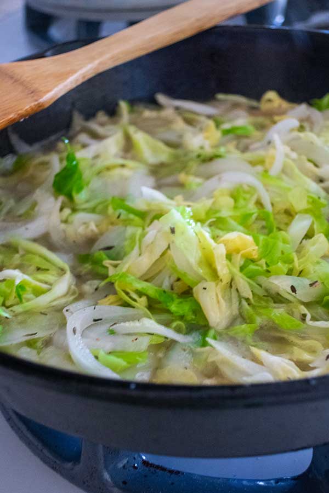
| depth at the sliced onion at (150,330) (mm) | 543 |
| depth at the surface at (289,336) (mm) | 562 |
| depth at the surface at (57,196) (mm) | 684 |
| depth at the surface at (296,263) (mm) | 581 |
| depth at the surface at (236,282) (mm) | 570 |
